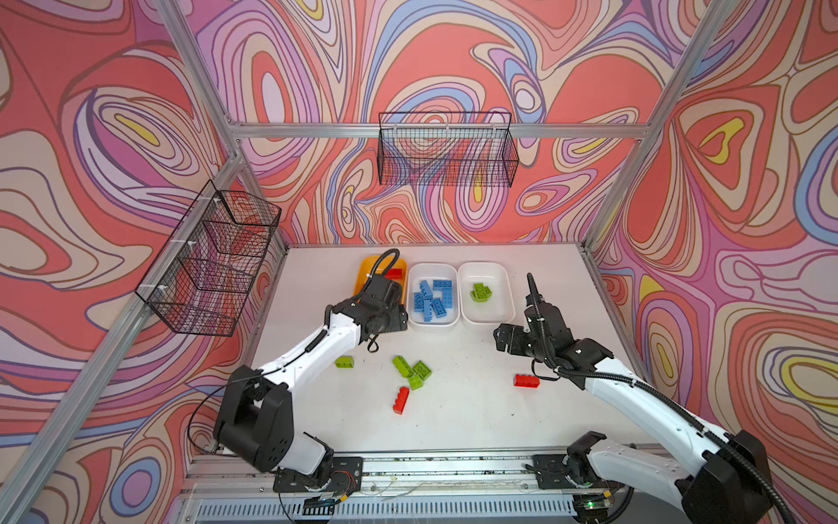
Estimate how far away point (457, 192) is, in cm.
112.8
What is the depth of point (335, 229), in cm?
123.0
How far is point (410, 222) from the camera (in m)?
1.222
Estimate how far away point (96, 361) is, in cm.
53.6
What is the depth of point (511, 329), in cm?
74.2
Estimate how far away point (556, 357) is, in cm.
60.1
